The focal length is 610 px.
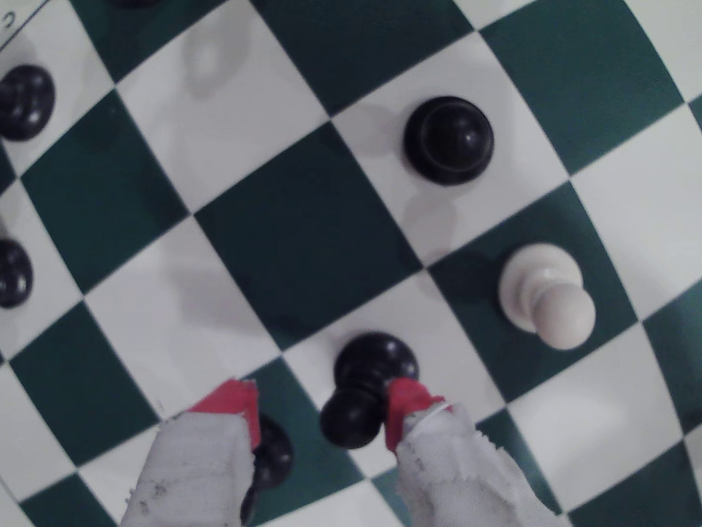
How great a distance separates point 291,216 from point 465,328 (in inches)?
1.75

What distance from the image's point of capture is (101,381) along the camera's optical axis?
14.1 cm

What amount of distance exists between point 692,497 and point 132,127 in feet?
0.576

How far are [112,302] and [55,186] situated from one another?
3.3 cm

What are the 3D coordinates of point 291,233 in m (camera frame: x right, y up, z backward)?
(-0.013, 0.006, -0.129)

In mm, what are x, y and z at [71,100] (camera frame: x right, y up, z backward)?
(-69, 41, -129)

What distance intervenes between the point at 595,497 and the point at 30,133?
0.171 meters

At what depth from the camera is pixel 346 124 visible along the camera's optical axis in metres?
0.124

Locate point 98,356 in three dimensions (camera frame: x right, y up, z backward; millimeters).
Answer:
(-64, -24, -140)

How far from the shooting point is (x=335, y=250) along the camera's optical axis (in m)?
0.128

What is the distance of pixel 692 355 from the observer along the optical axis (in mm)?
122

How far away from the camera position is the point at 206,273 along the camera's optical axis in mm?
132

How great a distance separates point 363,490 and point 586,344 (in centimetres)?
6.3

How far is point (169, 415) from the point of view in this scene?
0.458 feet

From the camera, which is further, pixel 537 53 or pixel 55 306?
pixel 55 306

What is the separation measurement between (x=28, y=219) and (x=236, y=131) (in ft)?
0.204

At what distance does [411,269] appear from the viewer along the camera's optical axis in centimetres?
12.7

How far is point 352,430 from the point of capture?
0.103 metres

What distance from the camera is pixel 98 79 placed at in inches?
5.03

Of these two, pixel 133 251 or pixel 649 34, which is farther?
pixel 133 251
